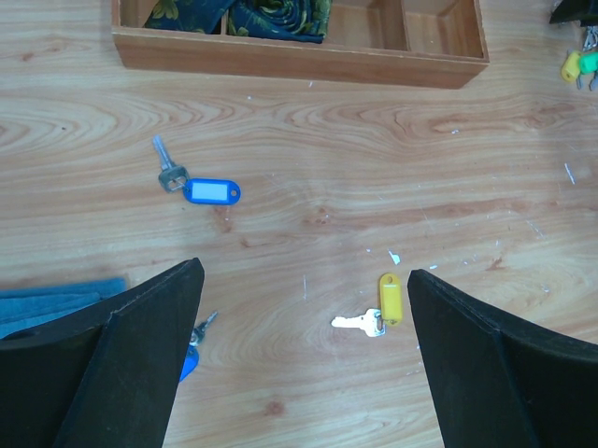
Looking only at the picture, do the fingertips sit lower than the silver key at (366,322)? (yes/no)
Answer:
no
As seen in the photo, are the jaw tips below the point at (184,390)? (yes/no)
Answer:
no
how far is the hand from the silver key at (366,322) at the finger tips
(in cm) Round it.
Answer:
21 centimeters
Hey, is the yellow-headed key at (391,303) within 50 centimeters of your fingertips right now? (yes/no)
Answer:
yes
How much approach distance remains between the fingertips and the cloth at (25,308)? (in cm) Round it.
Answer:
3 centimeters
